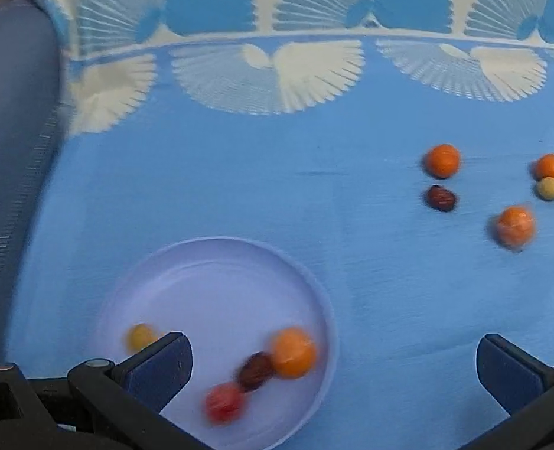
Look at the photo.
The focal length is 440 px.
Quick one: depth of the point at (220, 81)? 22.9 in
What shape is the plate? The plate is round.
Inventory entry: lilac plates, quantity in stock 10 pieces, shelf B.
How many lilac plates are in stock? 10 pieces.
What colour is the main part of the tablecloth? Blue.
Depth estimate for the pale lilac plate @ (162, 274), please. 15.1 in
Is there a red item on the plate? Yes, there is a red item on the plate.
